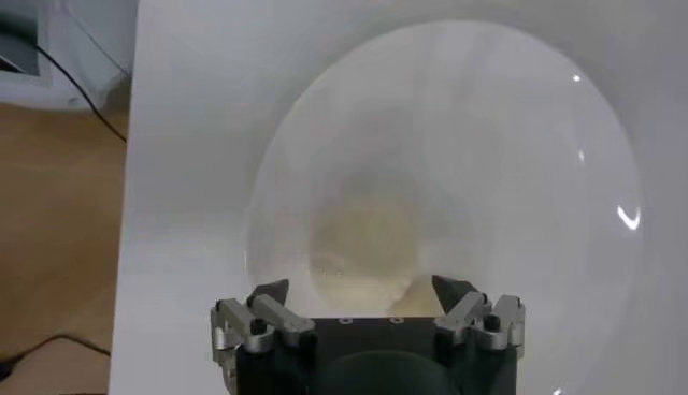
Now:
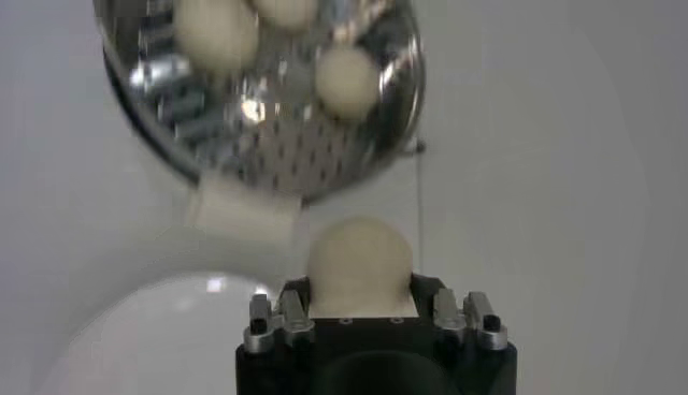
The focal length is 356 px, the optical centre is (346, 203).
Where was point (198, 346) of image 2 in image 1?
[464, 158]
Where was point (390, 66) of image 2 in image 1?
out of view
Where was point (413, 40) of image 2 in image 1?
out of view
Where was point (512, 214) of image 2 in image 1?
out of view
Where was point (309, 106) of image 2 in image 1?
out of view
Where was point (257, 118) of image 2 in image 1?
out of view
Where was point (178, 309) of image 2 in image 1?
[448, 90]
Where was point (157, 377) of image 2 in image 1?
[406, 191]
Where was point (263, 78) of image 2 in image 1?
out of view
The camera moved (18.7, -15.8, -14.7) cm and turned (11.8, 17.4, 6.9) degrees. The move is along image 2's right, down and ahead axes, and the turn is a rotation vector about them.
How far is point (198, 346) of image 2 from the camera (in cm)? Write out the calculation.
Match in image 1: (464, 158)
Lens distortion: small
Without the rotation = (464, 158) rotated by (-11.8, -17.4, -6.9) degrees = (350, 226)
Parallax in x = 350 - 198 = 152 px
Pixels from centre = 350 - 346 = 4 px
Depth = (focal length * move right - pixels from centre * move ahead) / parallax = (356 * 18.7 - 4 * (-14.7)) / 152 = (6657.2 - (-58.8)) / 152 = 6716 / 152 = 44.2 cm
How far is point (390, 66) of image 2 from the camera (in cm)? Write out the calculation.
Match in image 1: out of view, so can't triangulate
Depth ~ 39.9 cm
